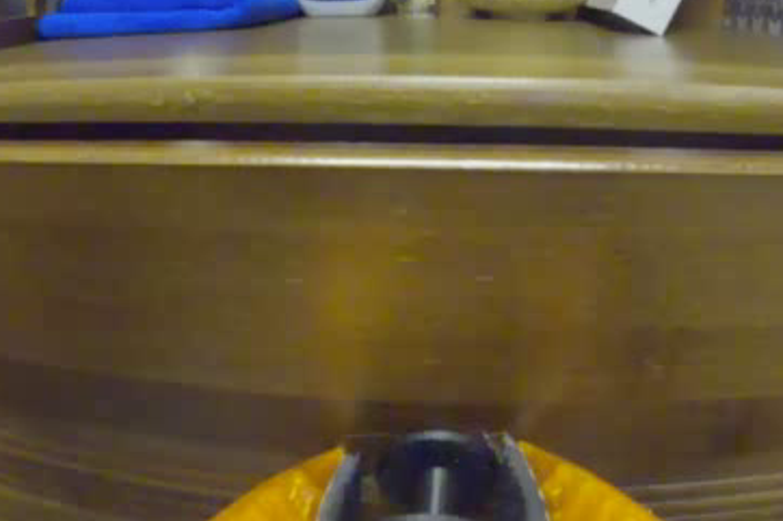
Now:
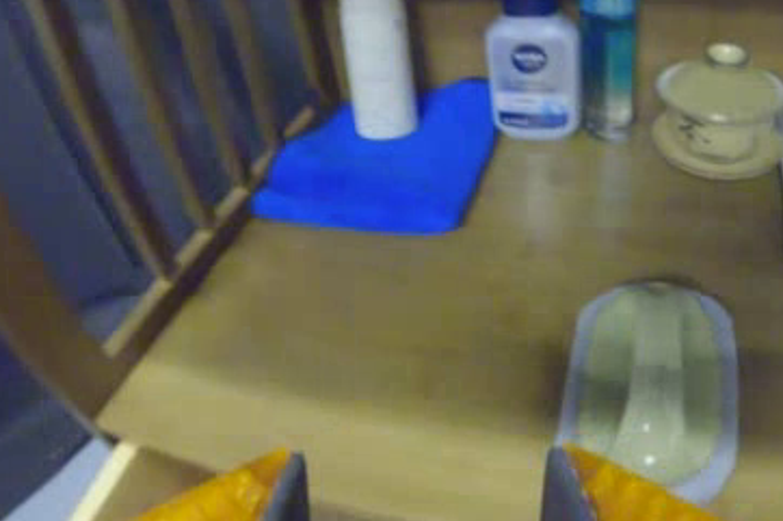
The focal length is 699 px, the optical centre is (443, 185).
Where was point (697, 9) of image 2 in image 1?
out of view
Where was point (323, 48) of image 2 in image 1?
out of view
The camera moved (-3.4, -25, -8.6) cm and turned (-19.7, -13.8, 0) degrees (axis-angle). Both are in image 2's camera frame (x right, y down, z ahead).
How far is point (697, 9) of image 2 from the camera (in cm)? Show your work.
Match in image 1: out of view, so can't triangulate
Estimated depth ≈ 42.8 cm
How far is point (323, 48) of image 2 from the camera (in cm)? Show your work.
Match in image 1: out of view, so can't triangulate
Estimated depth ≈ 51.5 cm
